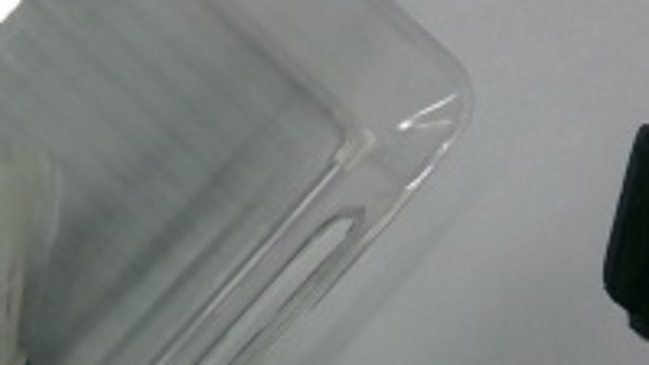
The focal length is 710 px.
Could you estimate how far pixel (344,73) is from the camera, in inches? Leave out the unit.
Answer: 9.2
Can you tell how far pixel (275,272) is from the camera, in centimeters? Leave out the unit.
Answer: 22.4
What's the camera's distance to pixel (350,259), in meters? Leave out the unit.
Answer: 0.230
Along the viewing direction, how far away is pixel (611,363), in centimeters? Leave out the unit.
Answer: 25.0
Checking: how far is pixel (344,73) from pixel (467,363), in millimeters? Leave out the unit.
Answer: 99
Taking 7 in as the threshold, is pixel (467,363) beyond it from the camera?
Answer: yep
